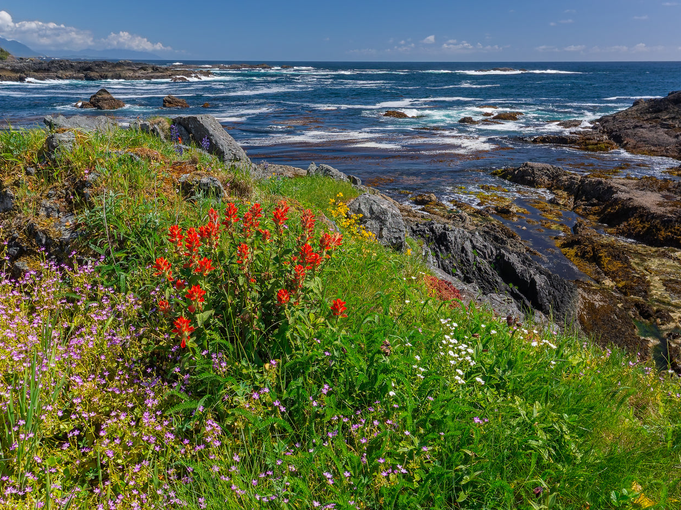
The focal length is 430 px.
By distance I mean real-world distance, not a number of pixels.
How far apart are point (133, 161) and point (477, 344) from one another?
14.8 feet

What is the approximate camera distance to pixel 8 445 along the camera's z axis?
8.19 feet

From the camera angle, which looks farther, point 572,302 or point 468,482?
point 572,302

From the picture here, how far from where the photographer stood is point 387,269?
5.04 m

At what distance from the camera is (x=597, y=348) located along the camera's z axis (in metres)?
4.85

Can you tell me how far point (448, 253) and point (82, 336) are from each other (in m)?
7.39

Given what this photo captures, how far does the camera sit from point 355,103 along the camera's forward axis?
1879 inches

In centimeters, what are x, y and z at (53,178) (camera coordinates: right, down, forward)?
(-336, -90, 513)

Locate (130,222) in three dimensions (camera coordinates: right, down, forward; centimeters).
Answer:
(-211, -33, 437)

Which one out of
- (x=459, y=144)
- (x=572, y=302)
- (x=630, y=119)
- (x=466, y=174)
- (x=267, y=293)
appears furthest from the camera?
(x=630, y=119)

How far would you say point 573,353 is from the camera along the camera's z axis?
3952mm

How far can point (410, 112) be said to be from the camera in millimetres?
42061

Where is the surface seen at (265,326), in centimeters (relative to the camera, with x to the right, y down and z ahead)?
(-54, 52, 313)

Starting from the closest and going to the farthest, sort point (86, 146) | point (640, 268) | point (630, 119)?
point (86, 146) < point (640, 268) < point (630, 119)

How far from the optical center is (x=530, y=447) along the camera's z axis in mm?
2554

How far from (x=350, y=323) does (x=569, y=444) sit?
1.74 metres

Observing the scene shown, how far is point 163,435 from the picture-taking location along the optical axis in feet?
8.82

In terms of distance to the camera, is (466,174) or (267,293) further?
(466,174)

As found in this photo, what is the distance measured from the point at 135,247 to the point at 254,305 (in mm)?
1697

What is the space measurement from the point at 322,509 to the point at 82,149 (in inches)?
193

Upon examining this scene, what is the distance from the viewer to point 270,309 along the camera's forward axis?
316 cm

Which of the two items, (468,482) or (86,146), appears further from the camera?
(86,146)

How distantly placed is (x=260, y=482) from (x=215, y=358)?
0.86 metres
